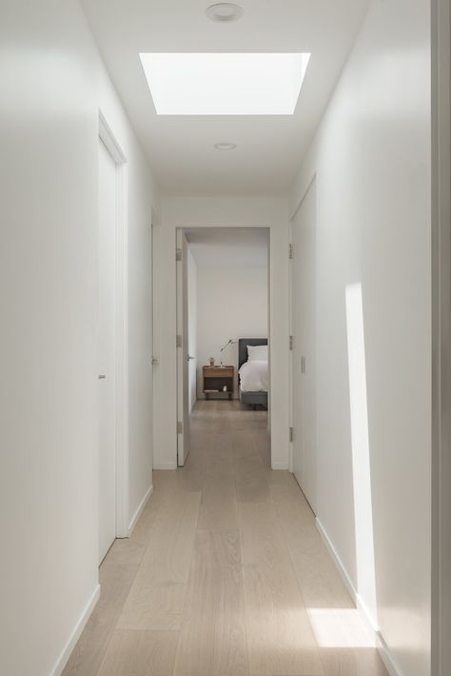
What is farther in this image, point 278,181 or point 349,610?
point 278,181

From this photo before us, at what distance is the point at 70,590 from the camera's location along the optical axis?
2162 mm

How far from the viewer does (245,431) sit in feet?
23.4

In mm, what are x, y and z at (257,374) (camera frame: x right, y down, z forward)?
(473, 543, 9109)

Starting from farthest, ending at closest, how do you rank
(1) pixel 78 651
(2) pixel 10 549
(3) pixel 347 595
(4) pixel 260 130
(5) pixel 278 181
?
(5) pixel 278 181
(4) pixel 260 130
(3) pixel 347 595
(1) pixel 78 651
(2) pixel 10 549

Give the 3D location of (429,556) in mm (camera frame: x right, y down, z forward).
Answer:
(541, 579, 1629)

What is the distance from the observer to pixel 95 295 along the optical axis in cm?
262

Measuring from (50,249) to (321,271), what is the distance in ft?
6.20

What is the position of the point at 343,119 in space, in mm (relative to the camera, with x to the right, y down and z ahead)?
(542, -1000, 2812)

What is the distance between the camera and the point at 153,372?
5266 millimetres

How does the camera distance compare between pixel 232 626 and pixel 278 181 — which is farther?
pixel 278 181

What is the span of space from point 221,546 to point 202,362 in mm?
7562

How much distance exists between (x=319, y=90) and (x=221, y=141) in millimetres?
949

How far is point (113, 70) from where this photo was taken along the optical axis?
288cm

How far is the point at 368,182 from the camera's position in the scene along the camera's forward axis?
2.33m

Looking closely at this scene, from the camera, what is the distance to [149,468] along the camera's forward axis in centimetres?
441

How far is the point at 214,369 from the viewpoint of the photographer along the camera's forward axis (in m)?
10.4

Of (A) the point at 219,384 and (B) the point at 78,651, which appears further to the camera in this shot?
(A) the point at 219,384

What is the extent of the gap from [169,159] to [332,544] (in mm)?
2734

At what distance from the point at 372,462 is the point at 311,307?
184 centimetres

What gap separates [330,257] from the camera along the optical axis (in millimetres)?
3162

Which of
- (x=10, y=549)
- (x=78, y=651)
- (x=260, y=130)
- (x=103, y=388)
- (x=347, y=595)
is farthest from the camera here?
(x=260, y=130)

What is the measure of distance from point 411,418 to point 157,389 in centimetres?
367
